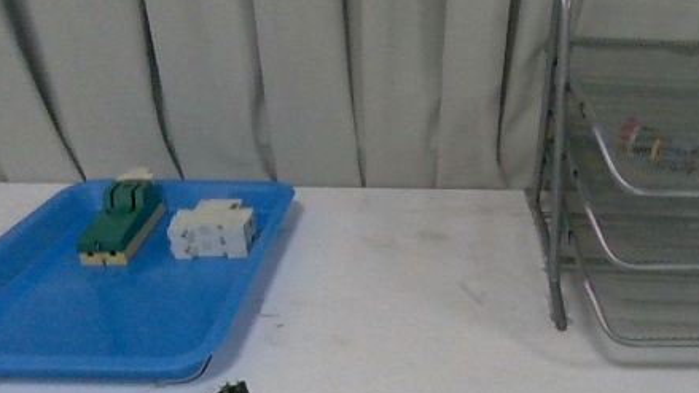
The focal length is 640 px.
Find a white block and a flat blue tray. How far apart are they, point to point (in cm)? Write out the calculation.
White block: pixel (212, 229), depth ≈ 60.1 cm
Flat blue tray: pixel (43, 304), depth ≈ 55.7 cm
Offset across the image ≈ 15.1 cm
Depth offset = 60.1 - 55.7 = 4.4 cm
Distance = sqrt(offset across the image^2 + depth offset^2) = sqrt(15.1^2 + 4.4^2) = 15.7 cm
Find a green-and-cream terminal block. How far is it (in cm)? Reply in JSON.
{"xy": [121, 221], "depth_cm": 63.0}
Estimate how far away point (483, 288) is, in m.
0.587
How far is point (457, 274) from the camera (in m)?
0.609
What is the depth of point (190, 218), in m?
0.611
